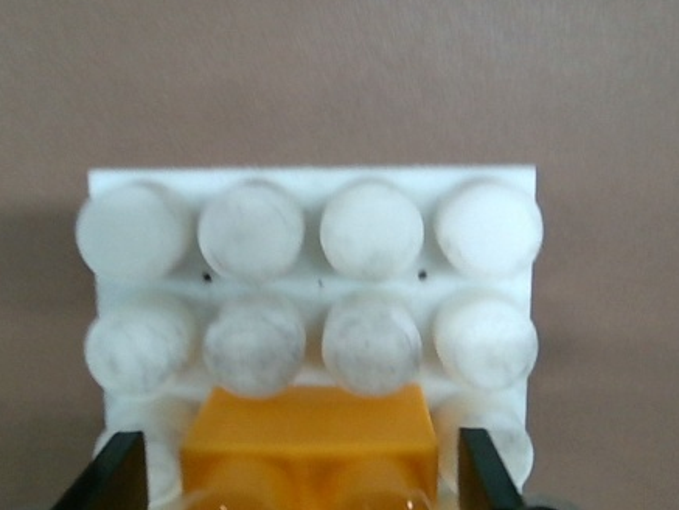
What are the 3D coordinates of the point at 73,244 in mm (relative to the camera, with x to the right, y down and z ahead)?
(-79, -3, 179)

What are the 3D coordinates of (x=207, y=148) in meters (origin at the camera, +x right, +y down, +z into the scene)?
(-0.038, -0.031, 0.174)

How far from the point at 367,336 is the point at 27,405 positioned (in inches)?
4.32

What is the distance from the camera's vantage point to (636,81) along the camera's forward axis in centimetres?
17.1

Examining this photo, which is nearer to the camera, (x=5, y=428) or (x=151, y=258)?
(x=151, y=258)

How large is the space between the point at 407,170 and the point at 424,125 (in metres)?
0.014

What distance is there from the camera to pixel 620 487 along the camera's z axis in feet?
0.646

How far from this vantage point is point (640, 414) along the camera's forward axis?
19.2 centimetres

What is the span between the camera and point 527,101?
172 millimetres

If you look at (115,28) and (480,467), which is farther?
(115,28)

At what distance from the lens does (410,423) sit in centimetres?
15.4

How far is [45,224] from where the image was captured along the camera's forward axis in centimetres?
17.8

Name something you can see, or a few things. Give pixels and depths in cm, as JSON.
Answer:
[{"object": "yellow block", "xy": [308, 478], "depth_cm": 14.5}]

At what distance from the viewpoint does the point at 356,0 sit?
0.165 metres

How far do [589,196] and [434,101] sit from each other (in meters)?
0.055

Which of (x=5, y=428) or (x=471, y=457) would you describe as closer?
(x=471, y=457)

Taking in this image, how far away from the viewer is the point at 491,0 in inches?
6.52

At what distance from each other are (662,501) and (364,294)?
122 millimetres
